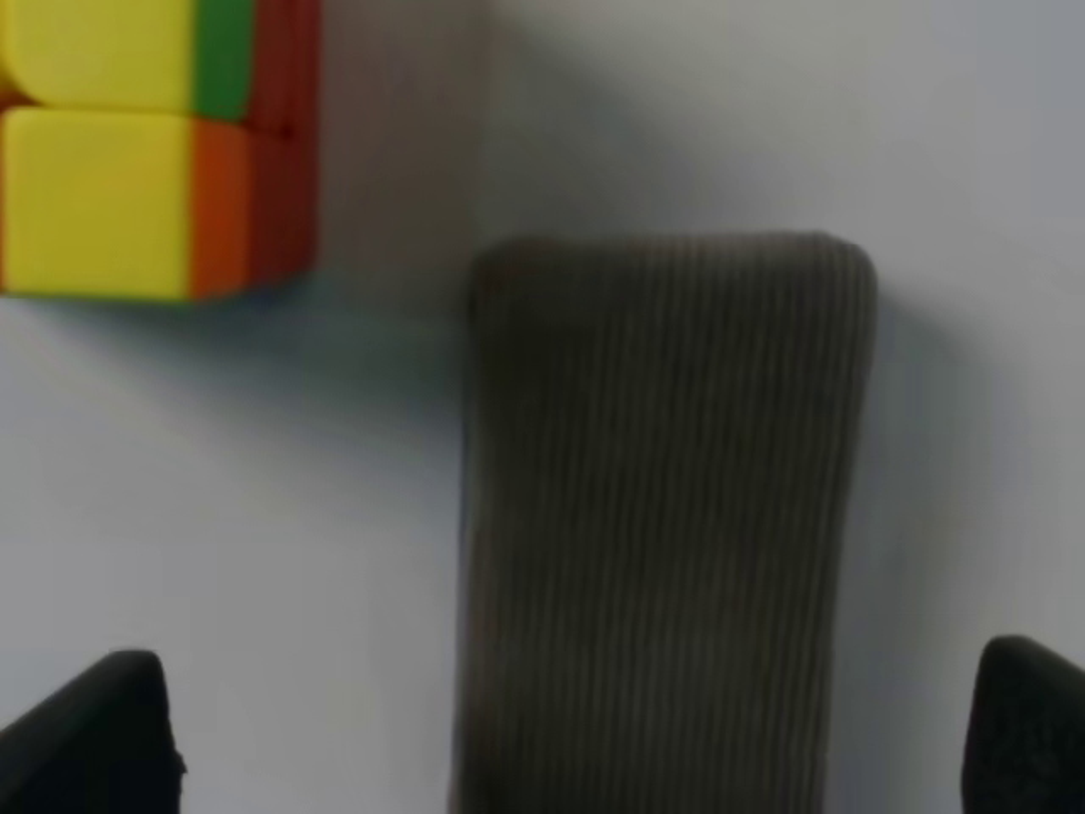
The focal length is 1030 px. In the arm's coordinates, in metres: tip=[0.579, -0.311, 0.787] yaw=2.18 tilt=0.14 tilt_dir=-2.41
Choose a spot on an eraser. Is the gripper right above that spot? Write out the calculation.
Eraser: pixel (662, 511)
Going straight down, the gripper lands at: (557, 531)
Error right in the image ~ 0.016 m
Error up in the image ~ 0.004 m
Image right, in the arm's axes = (cos(yaw), sin(yaw)) = (cos(2.18), sin(2.18)) = (-0.572, 0.820)
Image up, in the arm's axes = (-sin(yaw), cos(yaw)) = (-0.820, -0.572)
Move = error right * image right + error up * image up = 0.016 * (-0.572, 0.820) + 0.004 * (-0.820, -0.572) = (-0.012, 0.011) m
Target = tip + move = (0.579, -0.311) + (-0.012, 0.011) = (0.567, -0.300) m
Distance to move = sqrt((-0.012)**2 + 0.011**2) = 0.016 m
Lined up (within 0.02 m)? 0.016 < 0.02, so yes
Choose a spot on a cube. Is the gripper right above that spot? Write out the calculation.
Cube: pixel (155, 143)
Going straight down, the gripper lands at: (557, 531)
Error right in the image ~ -0.045 m
Error up in the image ~ 0.057 m
Image right, in the arm's axes = (cos(yaw), sin(yaw)) = (cos(2.18), sin(2.18)) = (-0.572, 0.820)
Image up, in the arm's axes = (-sin(yaw), cos(yaw)) = (-0.820, -0.572)
Move = error right * image right + error up * image up = -0.045 * (-0.572, 0.820) + 0.057 * (-0.820, -0.572) = (-0.021, -0.070) m
Target = tip + move = (0.579, -0.311) + (-0.021, -0.070) = (0.558, -0.381) m
Distance to move = sqrt((-0.021)**2 + (-0.070)**2) = 0.073 m
Lined up (within 0.02 m)? 0.073 >= 0.02, so no
